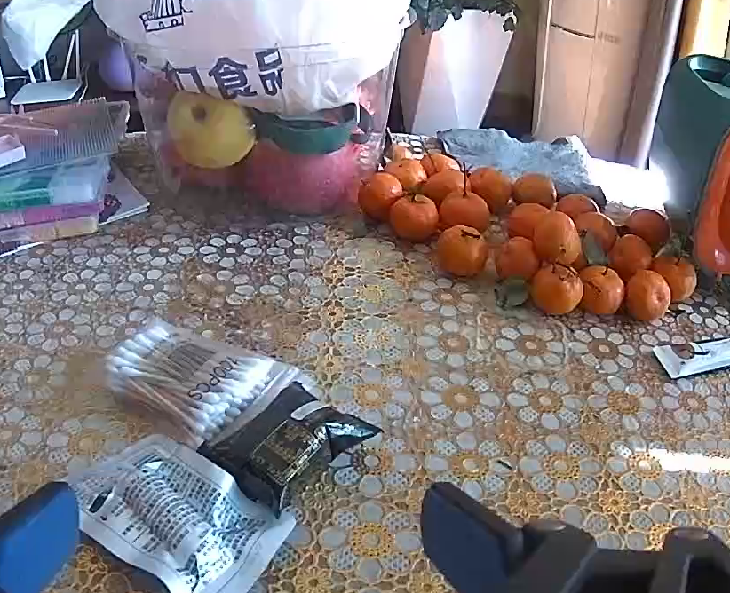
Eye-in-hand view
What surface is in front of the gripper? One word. Tablecloth
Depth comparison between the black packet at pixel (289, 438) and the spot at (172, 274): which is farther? The spot at (172, 274) lies farther out.
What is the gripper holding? The gripper isn't holding anything.
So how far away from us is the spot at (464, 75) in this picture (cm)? 158.8 centimeters or so.
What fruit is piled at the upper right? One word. Mandarins
